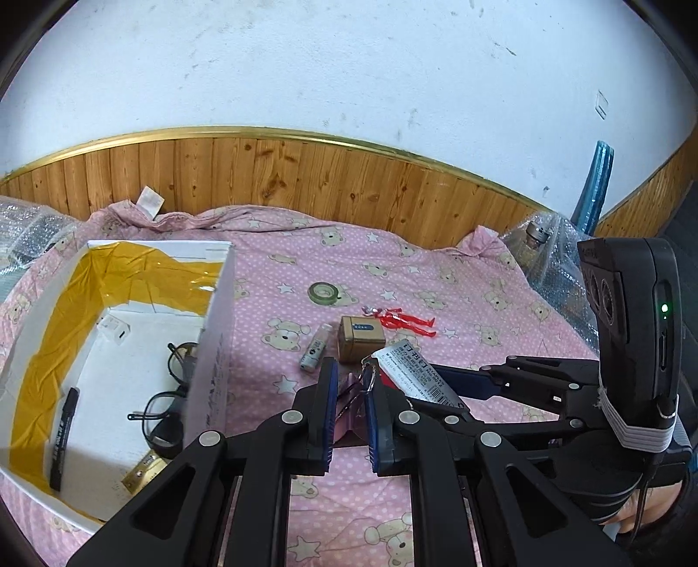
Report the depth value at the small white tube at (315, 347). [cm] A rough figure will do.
34 cm.
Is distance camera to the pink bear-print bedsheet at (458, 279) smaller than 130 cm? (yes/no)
Yes.
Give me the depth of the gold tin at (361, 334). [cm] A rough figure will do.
33 cm.
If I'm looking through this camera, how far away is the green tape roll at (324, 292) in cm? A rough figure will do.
45 cm.
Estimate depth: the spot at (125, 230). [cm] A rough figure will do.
43 cm.
